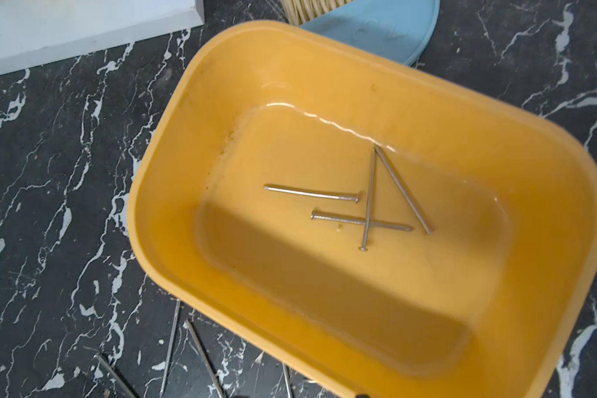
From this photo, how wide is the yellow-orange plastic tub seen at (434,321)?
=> 165mm.
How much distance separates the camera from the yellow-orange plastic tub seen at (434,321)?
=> 206mm.
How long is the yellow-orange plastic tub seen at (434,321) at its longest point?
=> 246mm.
